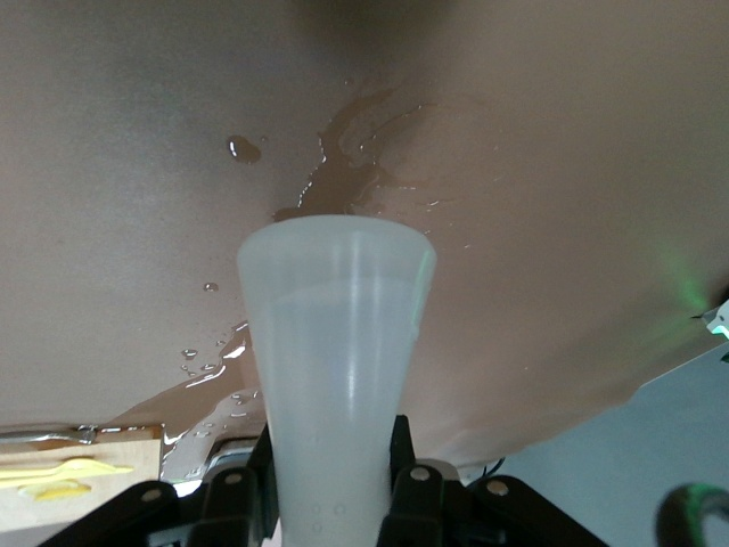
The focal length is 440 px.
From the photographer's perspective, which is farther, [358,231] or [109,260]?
[109,260]

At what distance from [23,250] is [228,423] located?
336 millimetres

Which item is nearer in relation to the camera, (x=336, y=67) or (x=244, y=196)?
(x=336, y=67)

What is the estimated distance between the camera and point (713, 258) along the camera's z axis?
0.431 metres

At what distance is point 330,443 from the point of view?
12.3cm

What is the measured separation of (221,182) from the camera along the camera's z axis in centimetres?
23.2

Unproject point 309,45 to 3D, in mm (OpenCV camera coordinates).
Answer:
(-24, -96, 183)

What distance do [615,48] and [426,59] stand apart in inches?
3.84

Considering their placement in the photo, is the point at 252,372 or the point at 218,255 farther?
the point at 252,372

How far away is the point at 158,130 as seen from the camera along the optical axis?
200mm

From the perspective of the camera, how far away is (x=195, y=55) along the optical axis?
0.177 metres

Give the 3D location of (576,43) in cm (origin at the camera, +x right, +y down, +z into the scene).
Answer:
(10.1, -11.1, 20.9)

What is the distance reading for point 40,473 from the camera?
45.2 centimetres

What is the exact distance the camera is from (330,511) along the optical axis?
0.120 metres

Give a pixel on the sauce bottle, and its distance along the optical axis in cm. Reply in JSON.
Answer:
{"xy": [337, 376], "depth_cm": 12.6}

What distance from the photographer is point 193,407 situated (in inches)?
18.04

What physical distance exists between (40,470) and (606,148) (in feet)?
1.911

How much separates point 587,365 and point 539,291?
0.294 m
